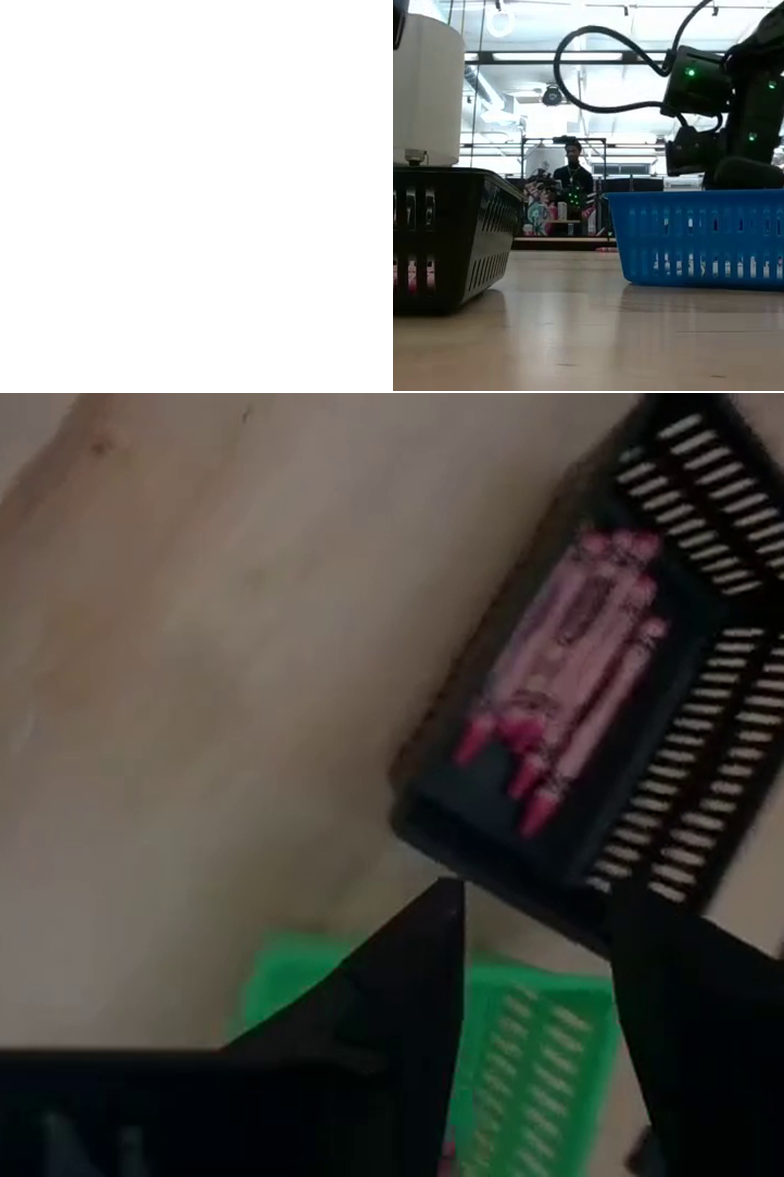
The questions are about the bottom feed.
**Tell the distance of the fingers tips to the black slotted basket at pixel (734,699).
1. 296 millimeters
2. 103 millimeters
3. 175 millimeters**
3

